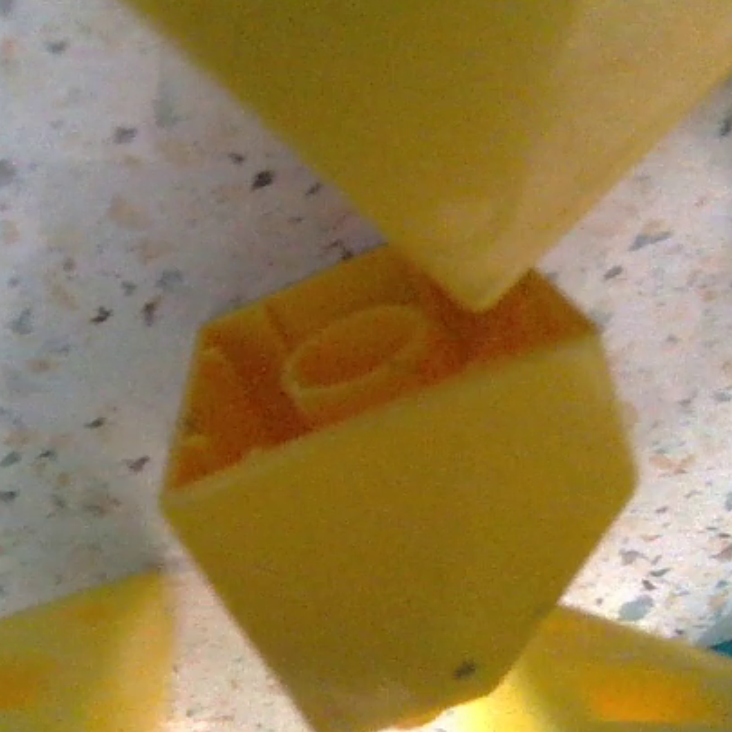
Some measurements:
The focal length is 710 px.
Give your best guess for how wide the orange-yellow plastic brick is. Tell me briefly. Roughly 3.3 cm.
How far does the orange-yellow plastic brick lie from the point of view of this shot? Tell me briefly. I'd say 5.3 cm.
